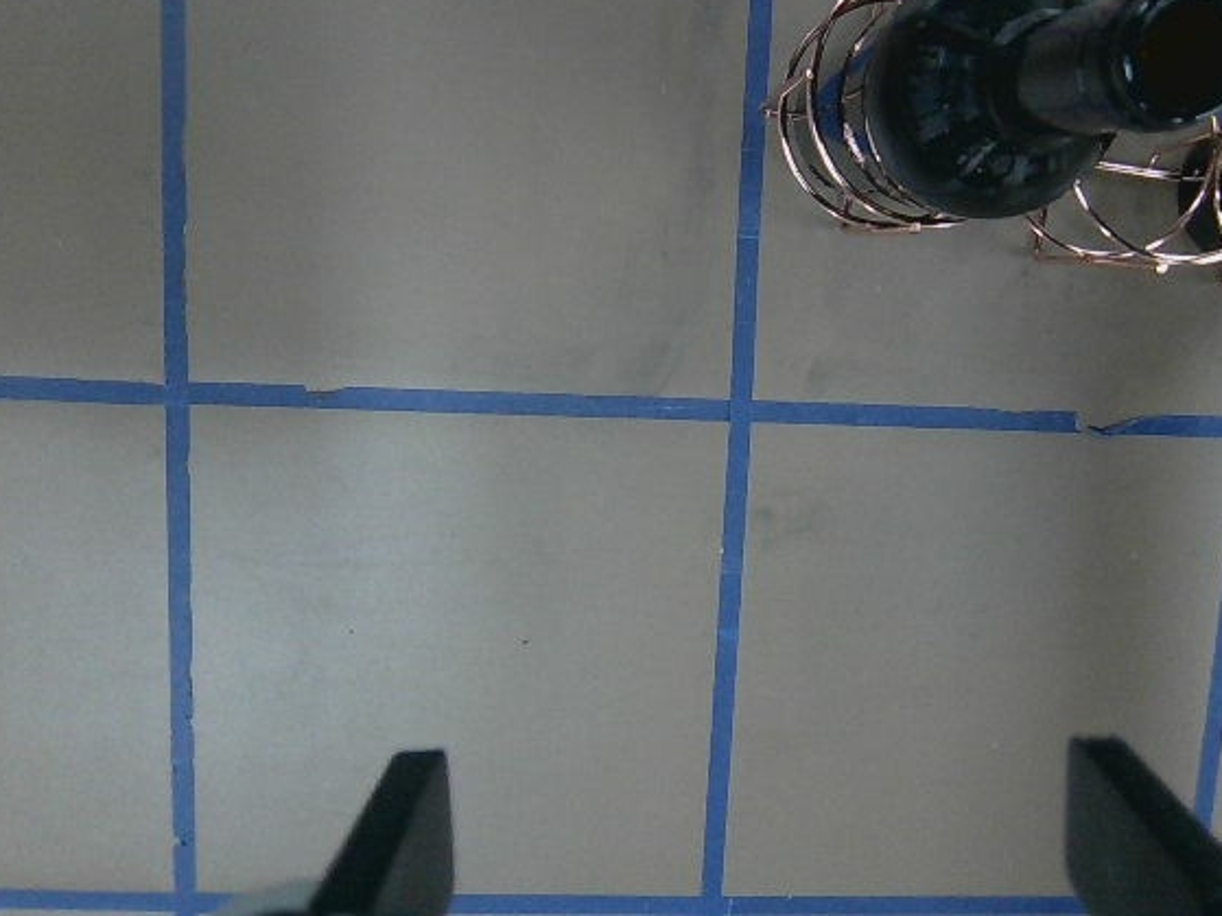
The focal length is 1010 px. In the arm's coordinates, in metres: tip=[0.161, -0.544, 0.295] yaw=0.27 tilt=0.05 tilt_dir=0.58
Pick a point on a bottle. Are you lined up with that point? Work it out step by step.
Bottle: at (1000, 84)
Going straight down, the gripper lands at: (672, 472)
Gap right in the picture ≈ 0.074 m
Gap up in the picture ≈ 0.127 m
Picture right, in the arm's axes = (cos(yaw), sin(yaw)) = (cos(0.27), sin(0.27)) = (0.964, 0.267)
Picture up, in the arm's axes = (-sin(yaw), cos(yaw)) = (-0.267, 0.964)
Move = gap right · picture right + gap up · picture up = 0.074 · (0.964, 0.267) + 0.127 · (-0.267, 0.964) = (0.037, 0.142) m
Target = tip + move = (0.161, -0.544) + (0.037, 0.142) = (0.198, -0.402) m
Length of the move = √(0.037² + 0.142²) = 0.147 m
Lined up (within 0.02 m)? 0.147 ≥ 0.02, so no
